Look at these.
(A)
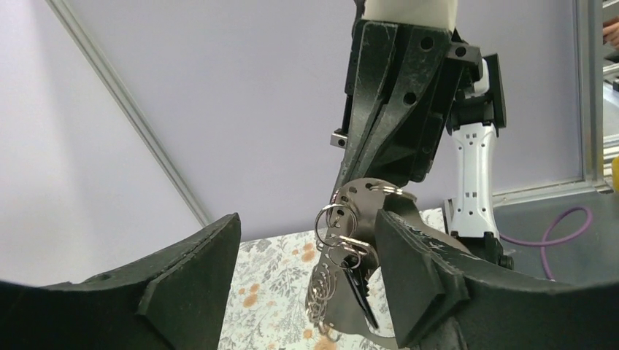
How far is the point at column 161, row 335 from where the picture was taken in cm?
Estimated at 7.0 centimetres.
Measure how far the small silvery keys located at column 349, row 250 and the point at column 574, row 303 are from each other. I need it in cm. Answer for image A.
About 12.9 centimetres, straight-line.
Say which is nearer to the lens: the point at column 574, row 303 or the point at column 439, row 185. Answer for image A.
Going with the point at column 574, row 303.
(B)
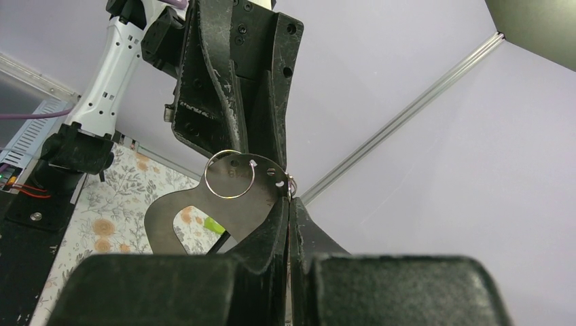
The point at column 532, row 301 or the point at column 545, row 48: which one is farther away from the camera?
Farther: the point at column 545, row 48
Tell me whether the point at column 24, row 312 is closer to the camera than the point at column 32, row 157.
yes
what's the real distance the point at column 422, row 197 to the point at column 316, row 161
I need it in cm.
Best guess: 37.9 centimetres.
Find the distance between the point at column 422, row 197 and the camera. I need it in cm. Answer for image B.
I'd say 85.2 centimetres.
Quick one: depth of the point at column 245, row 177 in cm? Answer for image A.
About 91.8 centimetres from the camera.
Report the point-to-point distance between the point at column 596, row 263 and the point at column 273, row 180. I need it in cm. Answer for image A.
The distance is about 70.5 centimetres.
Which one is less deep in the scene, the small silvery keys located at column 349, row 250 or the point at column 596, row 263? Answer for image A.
It's the small silvery keys located at column 349, row 250.
